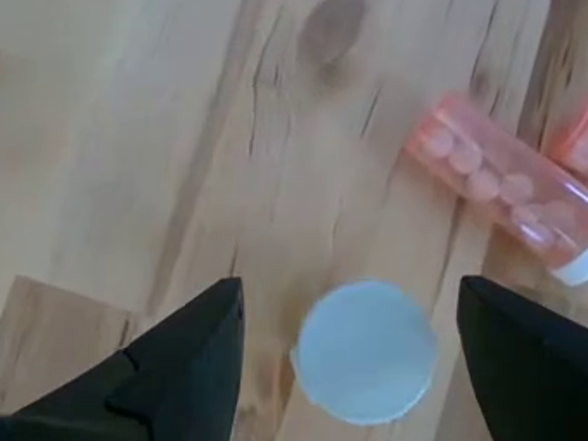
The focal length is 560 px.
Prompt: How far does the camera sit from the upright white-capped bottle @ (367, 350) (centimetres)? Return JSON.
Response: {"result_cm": 10.6}

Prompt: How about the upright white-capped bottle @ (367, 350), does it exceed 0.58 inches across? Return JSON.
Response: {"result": true}

